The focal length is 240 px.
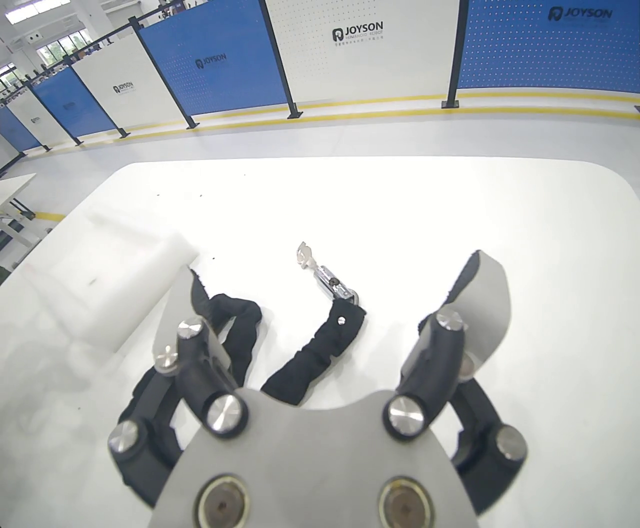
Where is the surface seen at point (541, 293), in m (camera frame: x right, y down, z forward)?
(0.209, 0.035, 0.215)

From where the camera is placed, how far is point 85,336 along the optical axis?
0.24 m

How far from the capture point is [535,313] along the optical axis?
0.675 ft

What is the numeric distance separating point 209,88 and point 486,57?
8.930 feet

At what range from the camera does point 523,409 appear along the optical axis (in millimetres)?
167

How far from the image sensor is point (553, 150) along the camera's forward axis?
4.909ft

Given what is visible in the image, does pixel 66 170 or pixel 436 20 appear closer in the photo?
pixel 436 20

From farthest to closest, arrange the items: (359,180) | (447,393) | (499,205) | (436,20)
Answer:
(436,20), (359,180), (499,205), (447,393)

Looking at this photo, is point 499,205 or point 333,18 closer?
point 499,205

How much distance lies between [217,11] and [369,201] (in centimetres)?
279.6

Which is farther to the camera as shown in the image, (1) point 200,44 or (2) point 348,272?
(1) point 200,44

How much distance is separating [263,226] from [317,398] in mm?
235

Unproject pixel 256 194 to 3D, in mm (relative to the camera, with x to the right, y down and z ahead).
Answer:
(-103, -102, 403)

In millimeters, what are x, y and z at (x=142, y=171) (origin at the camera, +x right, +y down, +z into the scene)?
(-427, -205, 563)

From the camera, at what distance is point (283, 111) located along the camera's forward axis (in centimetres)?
271.7

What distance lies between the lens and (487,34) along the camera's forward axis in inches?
64.13

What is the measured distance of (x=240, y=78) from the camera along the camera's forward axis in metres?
2.44

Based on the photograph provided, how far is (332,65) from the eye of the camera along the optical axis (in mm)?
2149

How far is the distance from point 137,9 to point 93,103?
1.35 m

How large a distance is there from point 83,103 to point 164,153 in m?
1.75

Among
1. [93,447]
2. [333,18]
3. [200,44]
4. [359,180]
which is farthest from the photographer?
[200,44]

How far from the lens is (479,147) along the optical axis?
166.6 centimetres

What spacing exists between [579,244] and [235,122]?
10.882 ft
